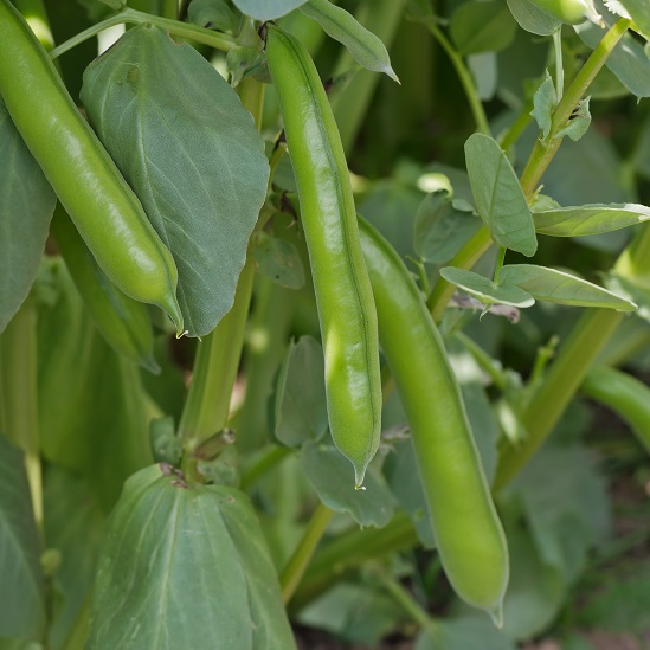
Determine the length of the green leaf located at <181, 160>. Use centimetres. 9
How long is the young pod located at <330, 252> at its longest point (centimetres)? 13
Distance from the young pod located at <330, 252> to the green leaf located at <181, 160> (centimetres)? 6
